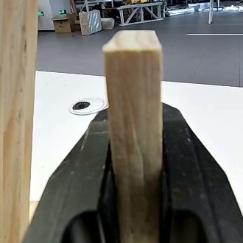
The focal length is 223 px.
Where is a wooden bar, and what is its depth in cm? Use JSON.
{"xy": [132, 71], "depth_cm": 5.3}
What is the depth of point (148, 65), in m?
0.05
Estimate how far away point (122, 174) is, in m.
0.06
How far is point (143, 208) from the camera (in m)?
0.06
